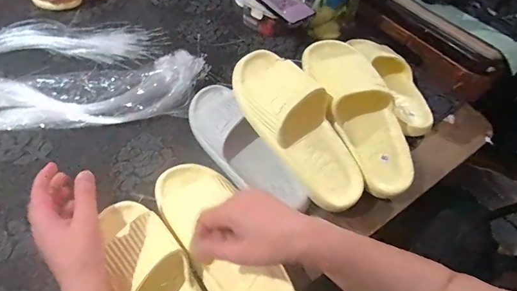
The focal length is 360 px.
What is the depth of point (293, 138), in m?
0.475
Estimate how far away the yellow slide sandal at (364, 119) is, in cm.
54.8
